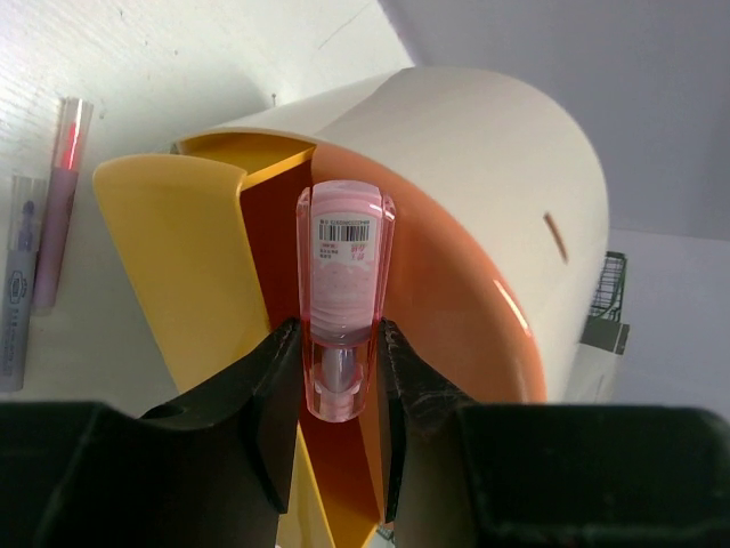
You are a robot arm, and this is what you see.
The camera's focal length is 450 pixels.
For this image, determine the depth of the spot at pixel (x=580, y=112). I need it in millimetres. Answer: Looks like 555 mm.
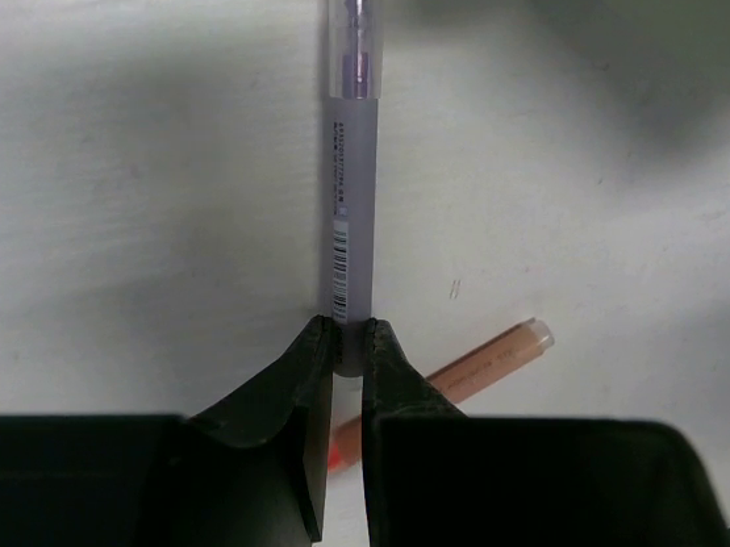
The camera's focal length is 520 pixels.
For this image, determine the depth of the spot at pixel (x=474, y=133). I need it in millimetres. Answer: Looks like 143 mm.
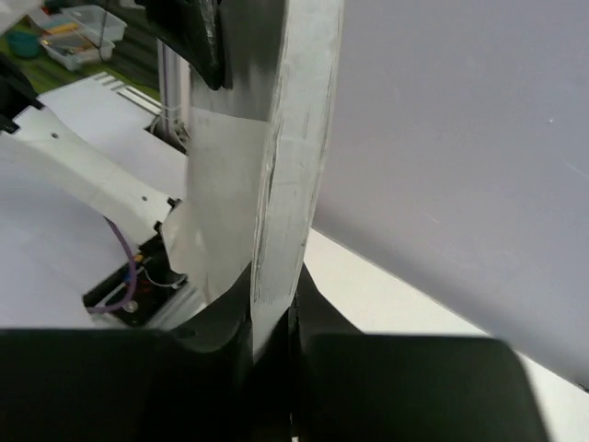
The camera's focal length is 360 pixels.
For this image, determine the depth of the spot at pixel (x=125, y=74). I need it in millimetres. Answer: Looks like 2281 mm.
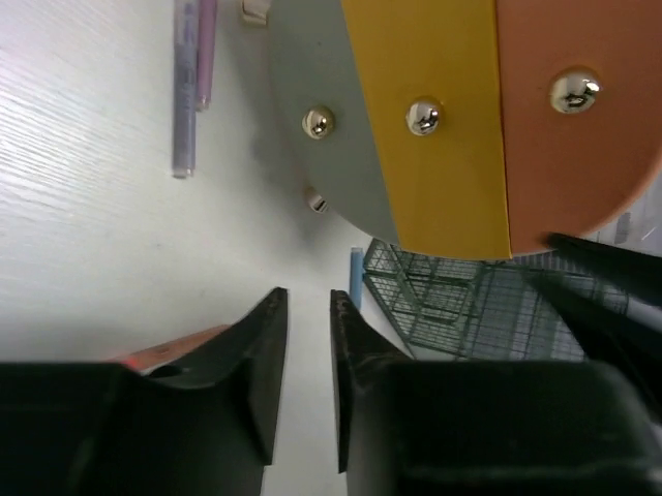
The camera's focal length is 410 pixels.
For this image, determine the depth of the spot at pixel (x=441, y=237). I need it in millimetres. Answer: Looks like 290 mm.
